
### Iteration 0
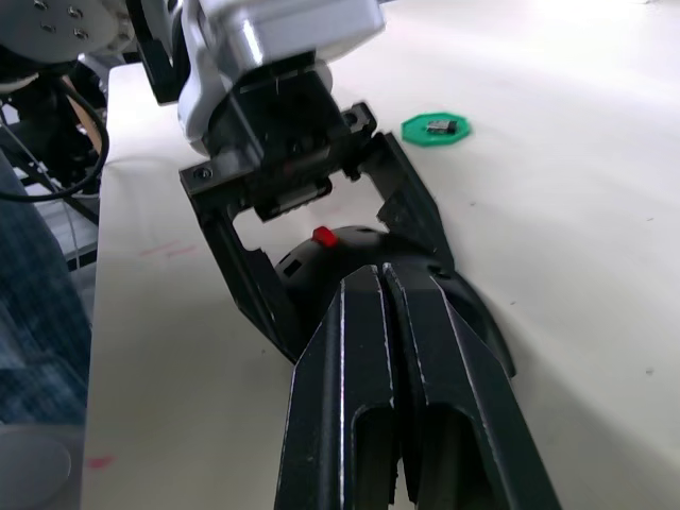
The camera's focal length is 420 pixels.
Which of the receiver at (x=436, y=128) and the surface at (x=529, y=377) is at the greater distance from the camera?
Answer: receiver at (x=436, y=128)
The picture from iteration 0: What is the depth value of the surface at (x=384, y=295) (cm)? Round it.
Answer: 8
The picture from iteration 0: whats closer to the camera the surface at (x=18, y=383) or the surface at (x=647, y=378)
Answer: surface at (x=647, y=378)

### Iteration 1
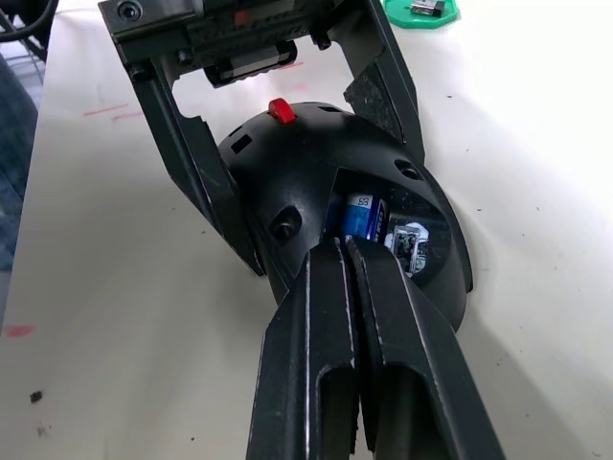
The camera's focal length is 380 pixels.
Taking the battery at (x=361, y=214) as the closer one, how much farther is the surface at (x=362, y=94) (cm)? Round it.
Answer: 3
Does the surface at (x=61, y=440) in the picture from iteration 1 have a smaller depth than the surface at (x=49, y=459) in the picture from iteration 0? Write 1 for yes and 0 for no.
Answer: 1
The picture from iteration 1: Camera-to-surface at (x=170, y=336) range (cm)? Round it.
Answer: 11
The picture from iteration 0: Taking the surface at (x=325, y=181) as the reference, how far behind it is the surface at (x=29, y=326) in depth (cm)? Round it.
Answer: 60
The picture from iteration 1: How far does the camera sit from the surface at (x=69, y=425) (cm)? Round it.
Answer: 9
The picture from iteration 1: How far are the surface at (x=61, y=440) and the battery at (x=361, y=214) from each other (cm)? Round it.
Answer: 10
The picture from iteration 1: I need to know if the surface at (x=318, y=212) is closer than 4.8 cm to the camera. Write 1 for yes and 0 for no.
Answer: 0
